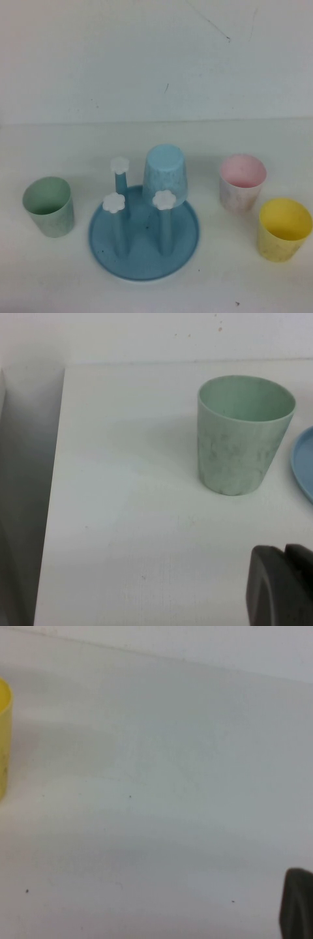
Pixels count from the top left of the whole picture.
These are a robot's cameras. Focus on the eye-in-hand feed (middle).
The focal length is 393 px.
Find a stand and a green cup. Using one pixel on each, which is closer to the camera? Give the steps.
Stand: pixel (310, 470), depth ≈ 39.8 cm
Green cup: pixel (243, 434), depth ≈ 31.0 cm
Compare the depths: 31.0 < 39.8
Answer: green cup
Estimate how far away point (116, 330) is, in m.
0.580
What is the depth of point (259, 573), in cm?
10.3
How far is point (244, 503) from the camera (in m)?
0.364
